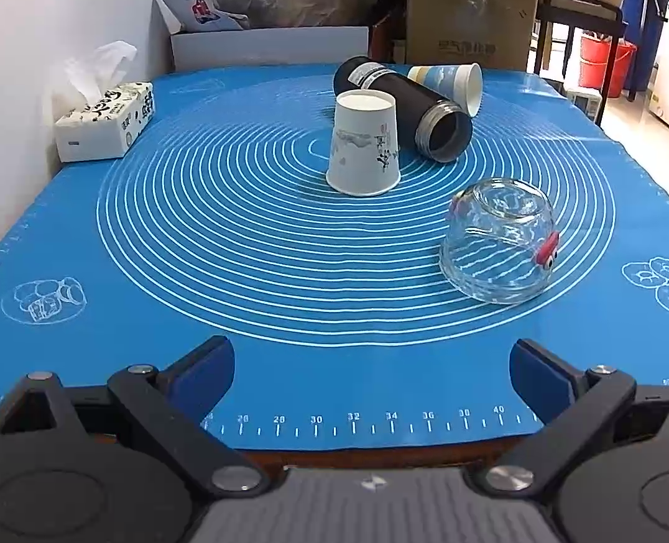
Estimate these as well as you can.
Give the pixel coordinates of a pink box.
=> I don't see any pink box in this image.
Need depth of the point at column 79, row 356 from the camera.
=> around 26.4 centimetres
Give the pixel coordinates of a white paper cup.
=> column 364, row 150
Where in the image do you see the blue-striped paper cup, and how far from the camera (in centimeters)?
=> column 451, row 82, 51.5 centimetres
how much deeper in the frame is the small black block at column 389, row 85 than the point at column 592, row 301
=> I can't see the small black block here.
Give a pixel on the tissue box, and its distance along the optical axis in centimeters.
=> column 103, row 119, 44.6 centimetres
